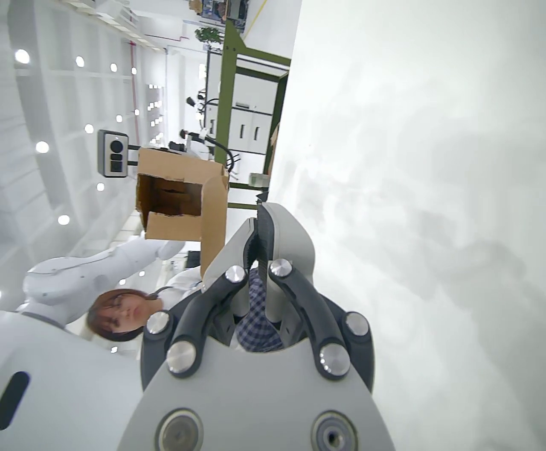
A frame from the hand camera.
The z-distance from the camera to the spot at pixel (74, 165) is 4038 mm.
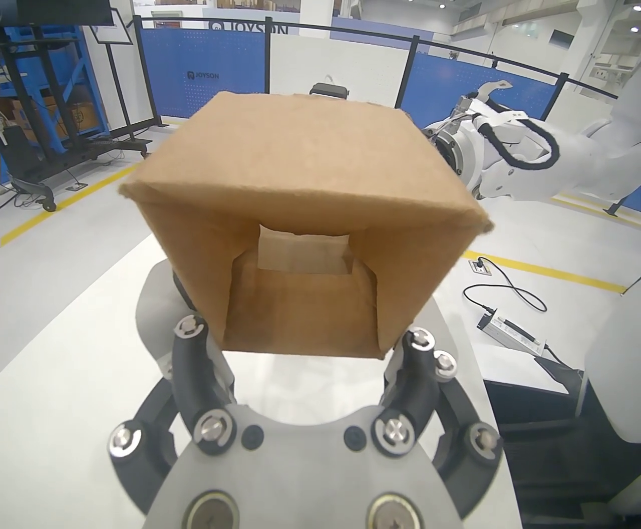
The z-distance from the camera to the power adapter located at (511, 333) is 1063 mm.
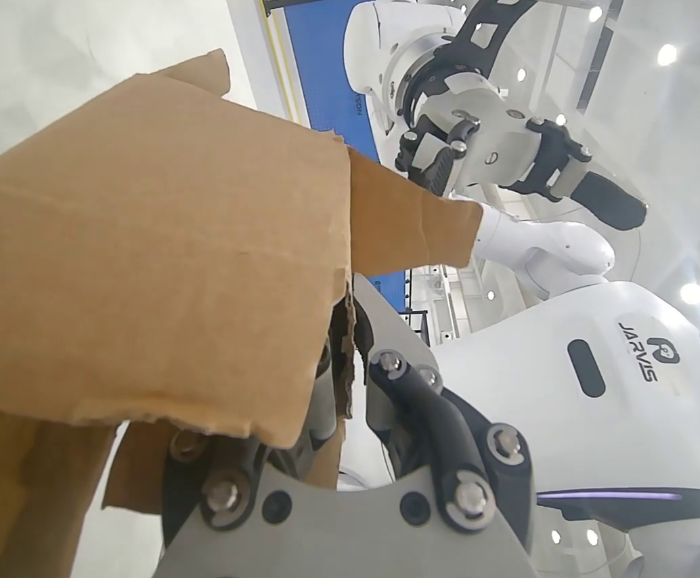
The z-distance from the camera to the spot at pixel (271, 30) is 2417 mm.
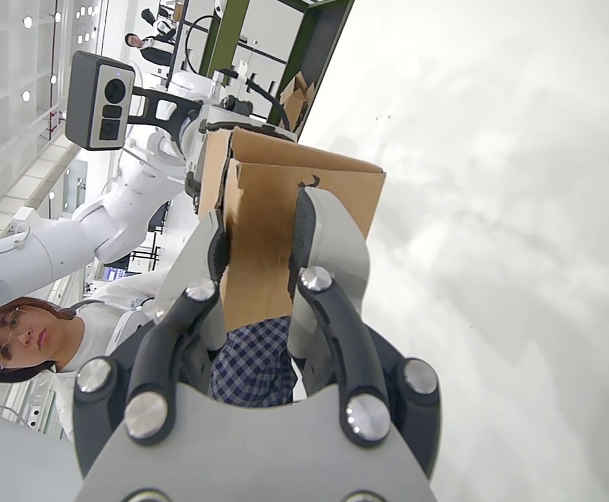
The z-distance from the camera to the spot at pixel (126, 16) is 4420 mm.
